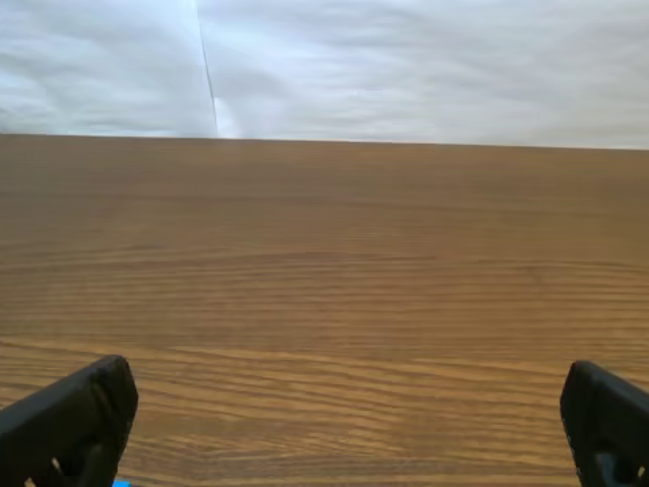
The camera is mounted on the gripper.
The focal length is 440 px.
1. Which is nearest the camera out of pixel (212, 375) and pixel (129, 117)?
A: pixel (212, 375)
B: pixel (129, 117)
A
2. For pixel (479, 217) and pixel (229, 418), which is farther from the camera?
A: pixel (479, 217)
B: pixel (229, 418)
A
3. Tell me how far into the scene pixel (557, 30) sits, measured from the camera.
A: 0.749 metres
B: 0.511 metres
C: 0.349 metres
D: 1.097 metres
B
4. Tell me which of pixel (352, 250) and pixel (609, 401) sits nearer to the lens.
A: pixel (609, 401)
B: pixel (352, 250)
A
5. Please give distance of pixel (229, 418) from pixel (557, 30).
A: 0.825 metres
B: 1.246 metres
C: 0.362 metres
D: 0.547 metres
D
